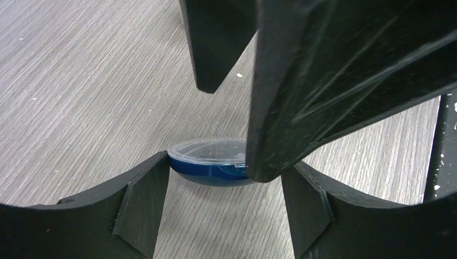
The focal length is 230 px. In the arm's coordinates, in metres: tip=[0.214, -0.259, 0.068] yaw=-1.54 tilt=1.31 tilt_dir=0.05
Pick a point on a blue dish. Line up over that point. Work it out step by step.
Blue dish: at (216, 172)
Spot straight below the gripper: (227, 179)
Gap right in the picture ≈ -0.002 m
Gap up in the picture ≈ -0.016 m (as if seen from straight overhead; perspective puts the point's pixel above the landing spot)
Picture right, in the arm's axes = (cos(yaw), sin(yaw)) = (cos(-1.54), sin(-1.54)) = (0.031, -1.000)
Picture up, in the arm's axes = (-sin(yaw), cos(yaw)) = (1.000, 0.031)
Move = gap right × picture right + gap up × picture up = -0.002 × (0.031, -1.000) + (-0.016) × (1.000, 0.031) = (-0.016, 0.002) m
Target = tip + move = (0.214, -0.259) + (-0.016, 0.002) = (0.198, -0.257) m
Distance to move = √((-0.016)² + 0.002²) = 0.016 m
Lined up to begin with (within 0.02 m)? 0.016 < 0.02, so yes
